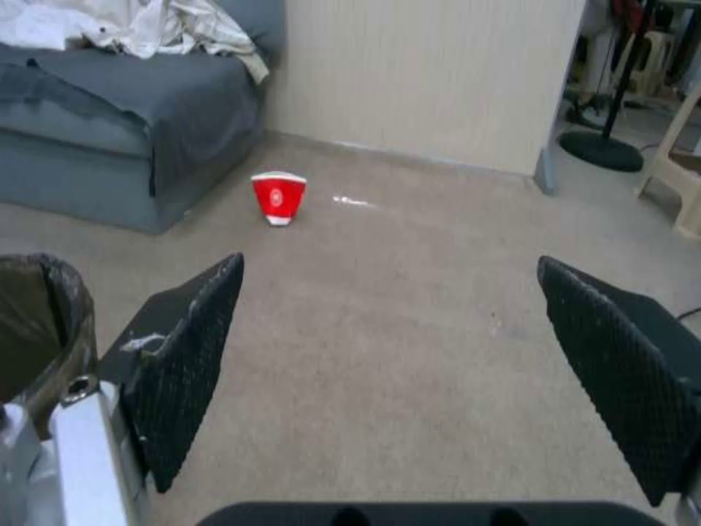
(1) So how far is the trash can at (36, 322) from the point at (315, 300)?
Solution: 49.6 cm
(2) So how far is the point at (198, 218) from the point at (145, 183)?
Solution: 17.7 cm
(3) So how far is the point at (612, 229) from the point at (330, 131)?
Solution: 109.4 cm
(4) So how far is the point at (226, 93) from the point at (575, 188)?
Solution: 137.5 cm
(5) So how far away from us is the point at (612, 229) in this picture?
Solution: 124.4 cm
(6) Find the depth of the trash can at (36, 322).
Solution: 41.1 cm
